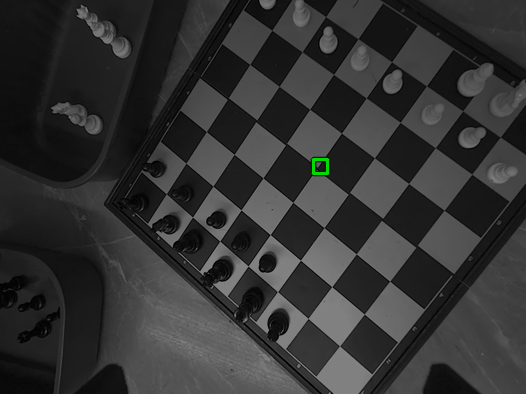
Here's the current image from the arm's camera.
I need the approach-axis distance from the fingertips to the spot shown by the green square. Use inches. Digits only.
8.0
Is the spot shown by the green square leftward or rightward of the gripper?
right
